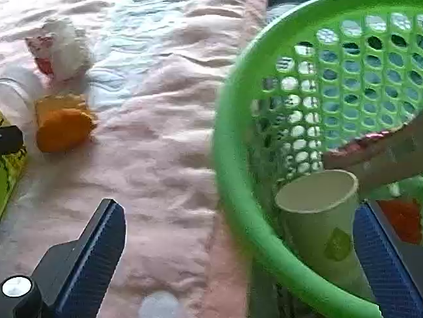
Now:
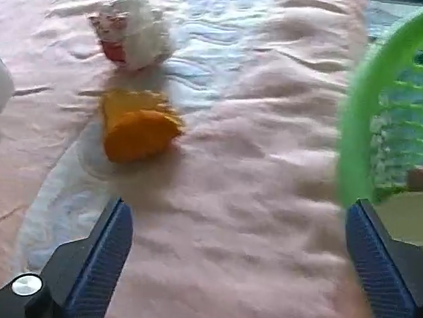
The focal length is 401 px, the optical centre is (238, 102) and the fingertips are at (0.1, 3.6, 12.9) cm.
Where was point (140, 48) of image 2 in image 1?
[64, 61]
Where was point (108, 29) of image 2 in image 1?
[39, 47]
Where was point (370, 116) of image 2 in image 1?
[250, 99]
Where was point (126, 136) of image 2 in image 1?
[51, 131]
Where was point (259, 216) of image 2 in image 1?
[151, 184]
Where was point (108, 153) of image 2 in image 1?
[39, 146]
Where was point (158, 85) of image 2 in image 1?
[82, 90]
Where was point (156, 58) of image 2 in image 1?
[79, 69]
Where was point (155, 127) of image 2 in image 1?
[74, 122]
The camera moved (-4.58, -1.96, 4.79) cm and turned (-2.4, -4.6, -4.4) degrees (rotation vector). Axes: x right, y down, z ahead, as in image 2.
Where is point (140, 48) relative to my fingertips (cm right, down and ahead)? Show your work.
Same point in image 1: (64, 61)
Lens distortion: too large to triangulate
Estimated depth ≈ 25.8 cm
Right of the camera ≈ -6.5 cm
Down from the camera ≈ -3.6 cm
Offset = (right, down, depth) − fingertips = (-6.5, -3.6, 25.8) − (0.1, 3.6, 12.9) = (-6.6, -7.2, 12.9) cm
Between the fingers? no
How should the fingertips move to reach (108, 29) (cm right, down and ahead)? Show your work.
Same point in image 1: (39, 47)
Lens distortion: too large to triangulate
Estimated depth ≈ 25.8 cm
Right of the camera ≈ -8.9 cm
Down from the camera ≈ -4.9 cm
Offset = (right, down, depth) − fingertips = (-8.9, -4.9, 25.8) − (0.1, 3.6, 12.9) = (-9.0, -8.5, 12.9) cm
Between the fingers? no
